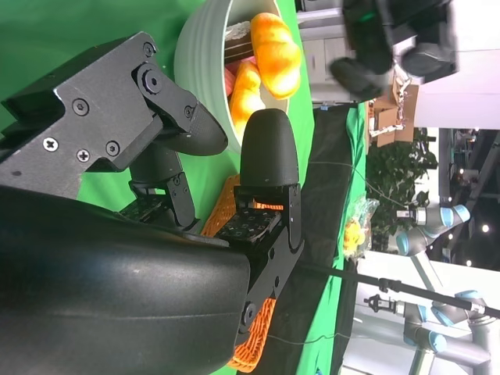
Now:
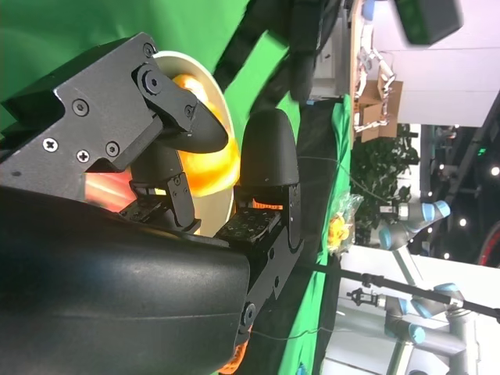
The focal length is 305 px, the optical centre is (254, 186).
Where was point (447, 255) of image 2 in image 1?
[469, 262]
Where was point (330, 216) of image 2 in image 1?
[346, 221]
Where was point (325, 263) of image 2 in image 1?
[341, 268]
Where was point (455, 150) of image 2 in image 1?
[475, 154]
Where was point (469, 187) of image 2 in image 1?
[491, 191]
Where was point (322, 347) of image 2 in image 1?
[339, 353]
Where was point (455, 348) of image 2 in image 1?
[478, 358]
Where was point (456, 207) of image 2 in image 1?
[478, 212]
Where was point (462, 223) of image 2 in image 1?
[485, 229]
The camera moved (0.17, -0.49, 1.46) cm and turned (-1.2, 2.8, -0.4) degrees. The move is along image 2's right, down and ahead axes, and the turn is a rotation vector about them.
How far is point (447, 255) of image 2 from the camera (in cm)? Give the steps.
Match in image 1: (469, 262)
Lens distortion: small
With the camera's turn undone = (469, 262) rotated by (1.2, -2.8, 0.4) degrees = (446, 254)
Parallax in x = 446 − 447 = -1 px, too small to triangulate
Depth by eye ≈ 541.7 cm
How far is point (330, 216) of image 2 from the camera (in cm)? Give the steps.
Match in image 1: (346, 221)
Lens distortion: small
With the camera's turn undone = (346, 221) rotated by (1.2, -2.8, 0.4) degrees = (330, 215)
Parallax in y = 215 − 216 = -1 px, too small to triangulate
Depth by eye ≈ 111.7 cm
